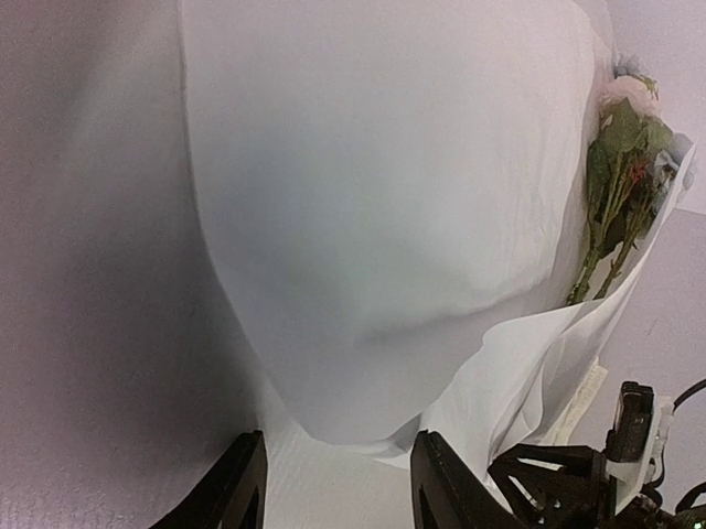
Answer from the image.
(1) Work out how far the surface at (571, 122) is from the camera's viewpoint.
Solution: 23 centimetres.
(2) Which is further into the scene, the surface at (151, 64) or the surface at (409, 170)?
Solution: The surface at (409, 170).
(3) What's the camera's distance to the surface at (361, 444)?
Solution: 13 centimetres.
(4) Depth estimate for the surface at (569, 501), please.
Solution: 19 centimetres.
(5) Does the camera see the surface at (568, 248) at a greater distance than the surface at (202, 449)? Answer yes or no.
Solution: Yes.
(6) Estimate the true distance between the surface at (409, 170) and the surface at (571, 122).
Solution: 20 centimetres.
